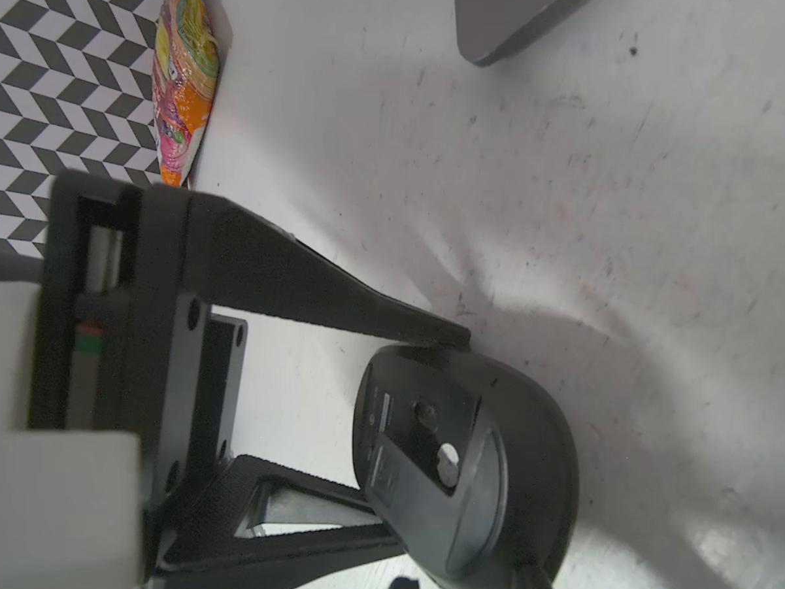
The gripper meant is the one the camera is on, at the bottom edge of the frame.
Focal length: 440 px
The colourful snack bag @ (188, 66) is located 36.9 cm from the end effector's fingertips.
